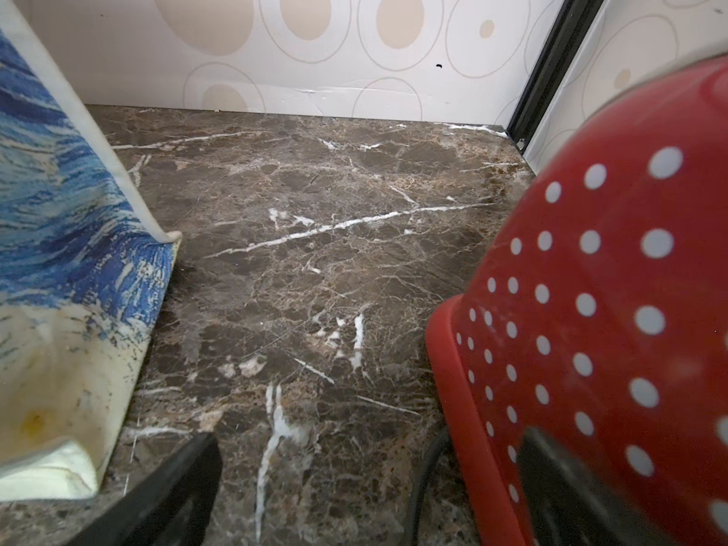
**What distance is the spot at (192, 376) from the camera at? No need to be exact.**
19 cm.

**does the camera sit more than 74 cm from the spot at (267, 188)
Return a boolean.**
False

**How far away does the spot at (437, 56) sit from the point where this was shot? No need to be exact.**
40 cm.

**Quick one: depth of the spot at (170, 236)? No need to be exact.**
22 cm.

